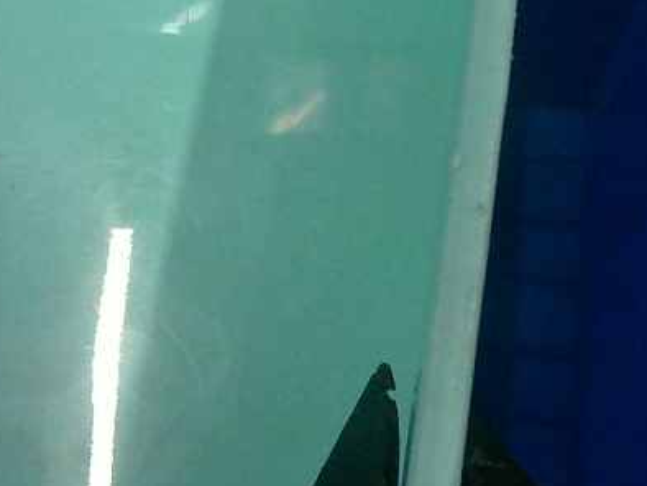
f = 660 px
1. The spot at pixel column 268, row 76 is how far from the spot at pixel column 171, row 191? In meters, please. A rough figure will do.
0.04
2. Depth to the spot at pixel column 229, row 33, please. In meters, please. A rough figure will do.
0.17
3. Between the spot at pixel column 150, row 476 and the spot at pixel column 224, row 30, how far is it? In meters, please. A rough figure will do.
0.11
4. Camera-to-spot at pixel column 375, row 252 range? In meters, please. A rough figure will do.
0.16
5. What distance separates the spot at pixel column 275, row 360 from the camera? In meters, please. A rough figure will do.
0.16
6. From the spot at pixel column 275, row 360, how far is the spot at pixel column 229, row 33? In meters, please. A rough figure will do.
0.09
